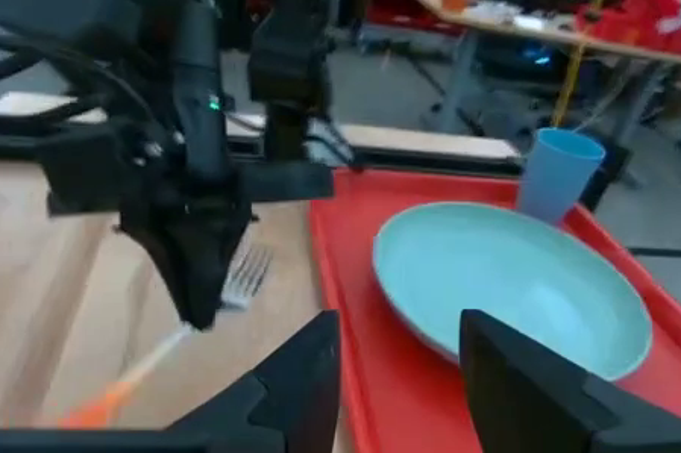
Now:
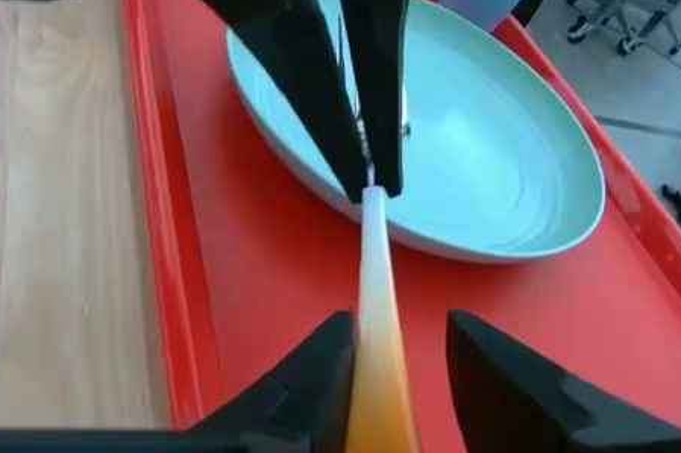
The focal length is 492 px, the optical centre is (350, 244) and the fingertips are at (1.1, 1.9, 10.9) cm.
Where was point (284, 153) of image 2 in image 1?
[412, 328]
